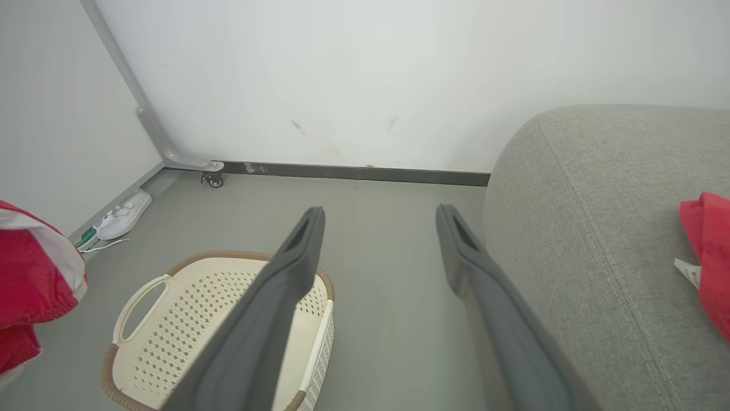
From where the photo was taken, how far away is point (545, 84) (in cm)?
56.1

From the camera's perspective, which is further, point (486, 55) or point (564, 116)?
point (486, 55)

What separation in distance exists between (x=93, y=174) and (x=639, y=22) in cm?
117.7

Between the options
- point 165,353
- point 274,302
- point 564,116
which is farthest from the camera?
point 165,353

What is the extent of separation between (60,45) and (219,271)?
1.999 ft

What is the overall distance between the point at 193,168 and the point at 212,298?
469 mm

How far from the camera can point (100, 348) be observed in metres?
0.513

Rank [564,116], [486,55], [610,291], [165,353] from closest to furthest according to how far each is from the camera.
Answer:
[610,291] < [564,116] < [165,353] < [486,55]

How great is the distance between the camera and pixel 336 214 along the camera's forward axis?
0.732m

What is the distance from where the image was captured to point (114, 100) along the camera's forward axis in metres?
0.688

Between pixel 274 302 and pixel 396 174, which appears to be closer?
pixel 274 302

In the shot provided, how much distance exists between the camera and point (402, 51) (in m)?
0.571

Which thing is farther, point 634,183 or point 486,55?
point 486,55

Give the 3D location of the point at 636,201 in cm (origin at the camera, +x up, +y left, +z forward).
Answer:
(0.2, -23.3, 23.4)

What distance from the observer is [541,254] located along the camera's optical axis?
280mm

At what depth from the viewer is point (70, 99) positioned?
0.593 meters

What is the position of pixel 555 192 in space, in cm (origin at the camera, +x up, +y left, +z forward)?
(1.2, -20.1, 29.4)

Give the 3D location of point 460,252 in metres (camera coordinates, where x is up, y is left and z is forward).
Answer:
(-0.014, -0.028, 0.084)

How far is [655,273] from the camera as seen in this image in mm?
190

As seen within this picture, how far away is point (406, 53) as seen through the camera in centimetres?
57.3

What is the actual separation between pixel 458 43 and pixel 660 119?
1.160 feet

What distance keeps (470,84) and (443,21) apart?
13.6cm

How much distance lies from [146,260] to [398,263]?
60.6 cm
